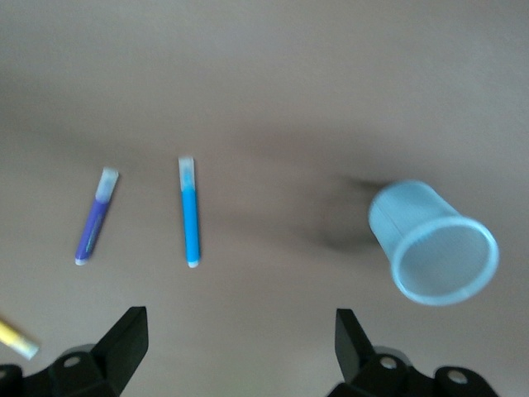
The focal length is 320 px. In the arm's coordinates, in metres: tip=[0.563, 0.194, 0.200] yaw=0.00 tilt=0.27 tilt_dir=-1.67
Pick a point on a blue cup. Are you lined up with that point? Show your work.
Blue cup: at (434, 244)
Going straight down, the gripper lands at: (259, 184)
Gap right in the image ~ 0.193 m
Gap up in the image ~ -0.062 m
Image right, in the arm's axes = (cos(yaw), sin(yaw)) = (cos(0.00), sin(0.00)) = (1.000, 0.000)
Image up, in the arm's axes = (-sin(yaw), cos(yaw)) = (0.000, 1.000)
Move = gap right * image right + gap up * image up = 0.193 * (1.000, 0.000) + (-0.062) * (0.000, 1.000) = (0.193, -0.062) m
New position = tip + move = (0.563, 0.194) + (0.193, -0.062) = (0.756, 0.132) m
Distance to move = sqrt(0.193**2 + (-0.062)**2) = 0.203 m
Lined up (within 0.02 m)? 0.203 >= 0.02, so no
